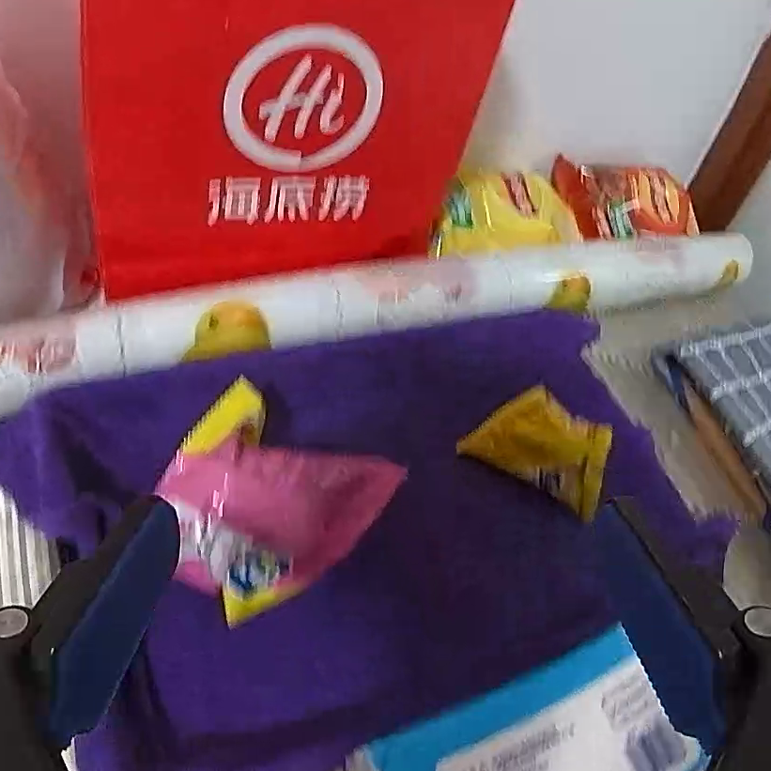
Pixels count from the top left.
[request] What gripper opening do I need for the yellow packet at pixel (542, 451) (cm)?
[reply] About 4.8 cm.
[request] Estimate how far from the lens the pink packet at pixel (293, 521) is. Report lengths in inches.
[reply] About 9.3 in.
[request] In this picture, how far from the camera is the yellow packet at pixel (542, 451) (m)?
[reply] About 0.307 m.
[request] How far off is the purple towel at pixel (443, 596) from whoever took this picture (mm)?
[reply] About 275 mm.
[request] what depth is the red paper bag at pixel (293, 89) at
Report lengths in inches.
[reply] About 10.6 in.
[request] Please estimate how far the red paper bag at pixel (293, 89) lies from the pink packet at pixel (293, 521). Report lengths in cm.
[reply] About 20.7 cm.
